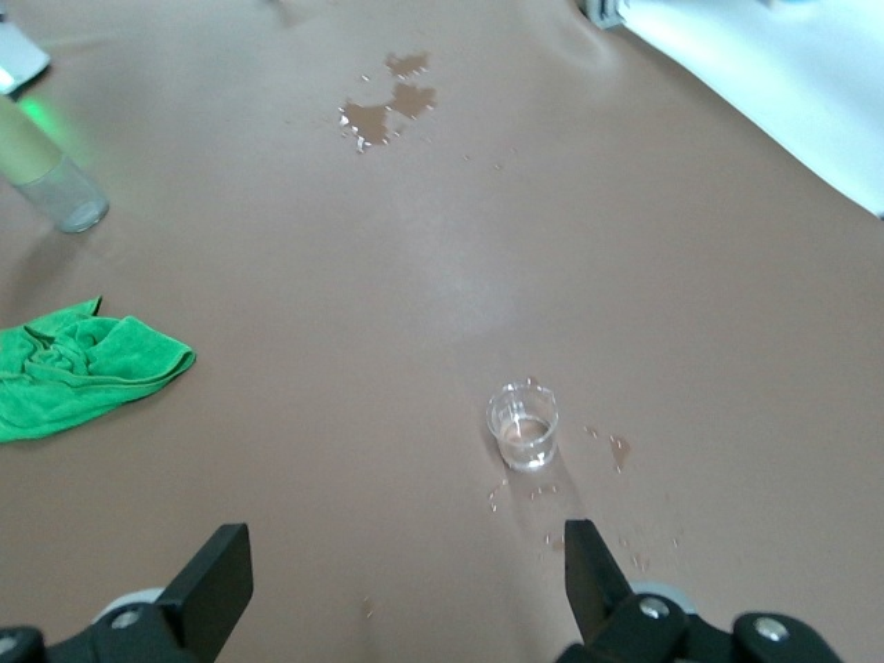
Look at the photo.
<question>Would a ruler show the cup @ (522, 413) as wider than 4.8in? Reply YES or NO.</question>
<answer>NO</answer>
